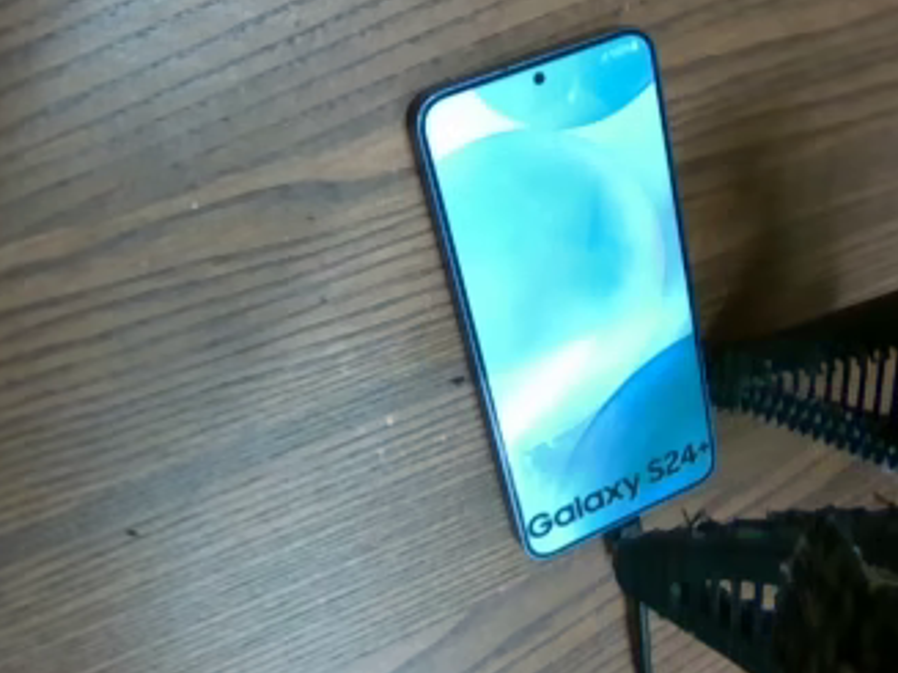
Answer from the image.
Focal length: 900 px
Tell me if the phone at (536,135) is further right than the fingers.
yep
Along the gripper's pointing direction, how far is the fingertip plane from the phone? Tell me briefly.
Approx. 0.169 meters.
